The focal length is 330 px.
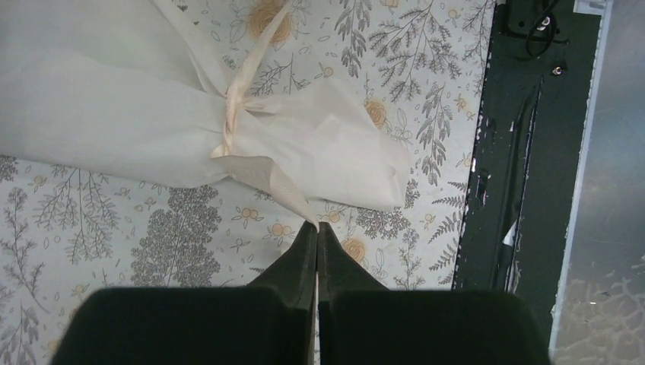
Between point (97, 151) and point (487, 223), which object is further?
point (487, 223)

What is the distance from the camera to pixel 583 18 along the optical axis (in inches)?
13.86

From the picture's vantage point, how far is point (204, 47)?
274 millimetres

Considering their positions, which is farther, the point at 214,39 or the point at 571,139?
the point at 571,139

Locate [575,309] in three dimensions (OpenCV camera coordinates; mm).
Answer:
(283, 139, 364)

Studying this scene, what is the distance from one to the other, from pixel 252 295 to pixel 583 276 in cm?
45.4

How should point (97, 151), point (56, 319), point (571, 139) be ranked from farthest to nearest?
1. point (571, 139)
2. point (56, 319)
3. point (97, 151)

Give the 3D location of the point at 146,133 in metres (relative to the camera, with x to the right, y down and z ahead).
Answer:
(-0.145, -0.043, 0.265)

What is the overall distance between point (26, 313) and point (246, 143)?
29.2 cm

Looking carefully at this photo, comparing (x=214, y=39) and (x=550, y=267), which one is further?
(x=550, y=267)

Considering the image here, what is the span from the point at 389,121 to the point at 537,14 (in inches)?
7.72

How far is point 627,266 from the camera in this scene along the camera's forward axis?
36.7 cm

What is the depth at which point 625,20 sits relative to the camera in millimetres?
358

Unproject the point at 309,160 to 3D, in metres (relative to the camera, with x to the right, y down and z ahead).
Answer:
(-0.013, -0.021, 0.276)

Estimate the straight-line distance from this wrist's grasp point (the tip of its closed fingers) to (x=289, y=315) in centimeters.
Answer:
10.7

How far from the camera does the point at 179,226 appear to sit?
33.6 centimetres

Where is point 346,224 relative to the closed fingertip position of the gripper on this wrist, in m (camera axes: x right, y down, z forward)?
(0.026, 0.022, 0.198)

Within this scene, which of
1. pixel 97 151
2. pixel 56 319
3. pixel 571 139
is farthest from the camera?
pixel 571 139

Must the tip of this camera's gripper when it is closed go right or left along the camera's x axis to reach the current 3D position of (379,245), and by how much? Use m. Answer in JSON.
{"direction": "right", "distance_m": 0.062}

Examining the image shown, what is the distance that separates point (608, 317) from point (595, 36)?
31.4cm

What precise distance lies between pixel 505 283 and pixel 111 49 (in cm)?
45.1

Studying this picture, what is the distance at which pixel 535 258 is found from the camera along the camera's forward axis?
35.8 centimetres

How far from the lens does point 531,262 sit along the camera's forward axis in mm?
358

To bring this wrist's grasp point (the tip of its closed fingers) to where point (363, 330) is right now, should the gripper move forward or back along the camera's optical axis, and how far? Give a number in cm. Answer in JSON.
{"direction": "back", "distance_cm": 11.7}

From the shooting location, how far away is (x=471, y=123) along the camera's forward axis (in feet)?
1.16

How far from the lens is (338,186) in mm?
289

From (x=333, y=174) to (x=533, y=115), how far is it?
0.24 meters
